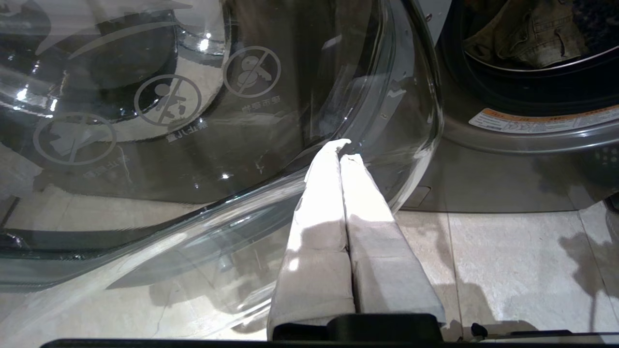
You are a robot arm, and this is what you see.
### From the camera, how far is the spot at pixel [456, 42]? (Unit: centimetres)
Maybe 41.2 cm.

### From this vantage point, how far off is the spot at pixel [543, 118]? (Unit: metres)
I'd say 0.525 m.

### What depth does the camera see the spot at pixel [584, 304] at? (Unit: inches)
I'd estimate 27.2 in.

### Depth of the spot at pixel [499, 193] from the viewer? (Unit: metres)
It's about 0.693 m away.

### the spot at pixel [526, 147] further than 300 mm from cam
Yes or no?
yes

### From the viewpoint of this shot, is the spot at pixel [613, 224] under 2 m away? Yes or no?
yes

